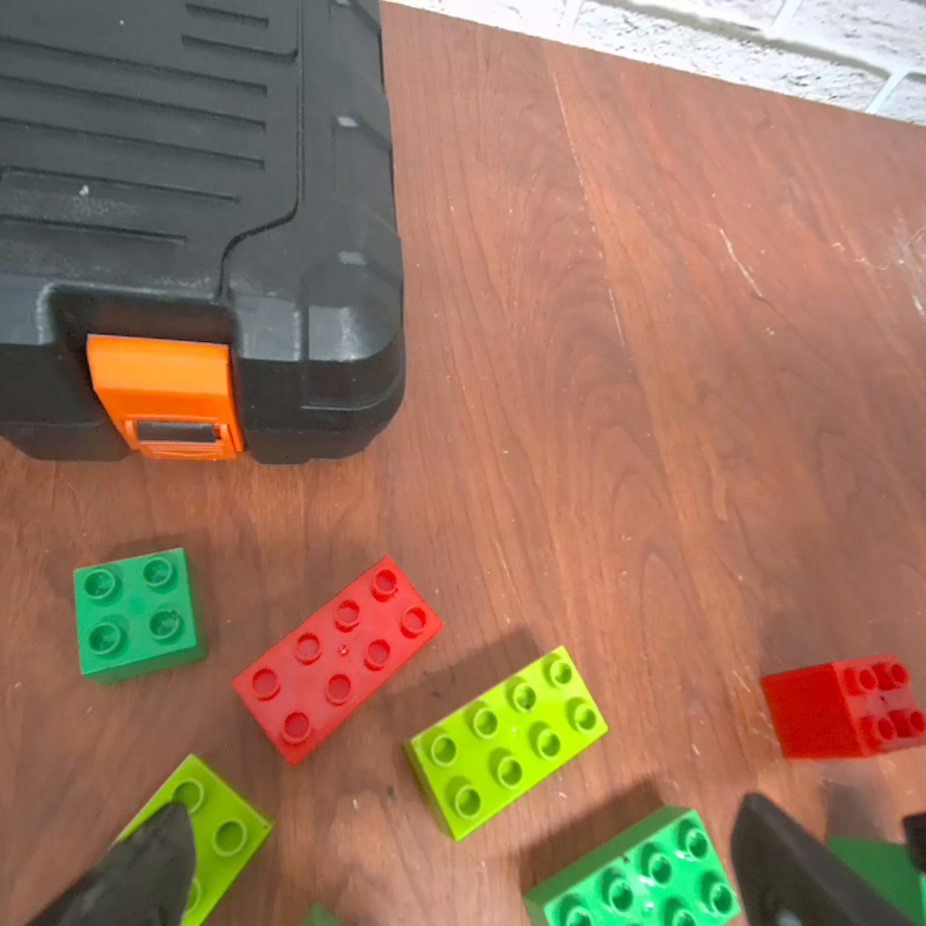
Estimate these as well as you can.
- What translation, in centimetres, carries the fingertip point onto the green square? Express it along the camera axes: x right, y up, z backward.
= -10.4, 1.8, -7.7
